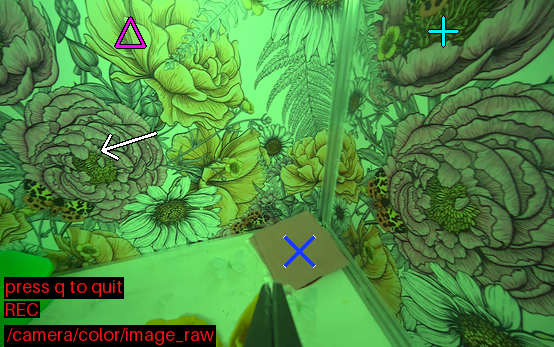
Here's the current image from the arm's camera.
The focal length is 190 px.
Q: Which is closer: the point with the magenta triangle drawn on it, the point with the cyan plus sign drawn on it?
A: point with the cyan plus sign drawn on it
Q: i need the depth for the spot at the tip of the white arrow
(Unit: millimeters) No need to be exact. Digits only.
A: 524
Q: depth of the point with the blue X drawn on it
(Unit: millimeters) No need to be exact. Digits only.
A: 596
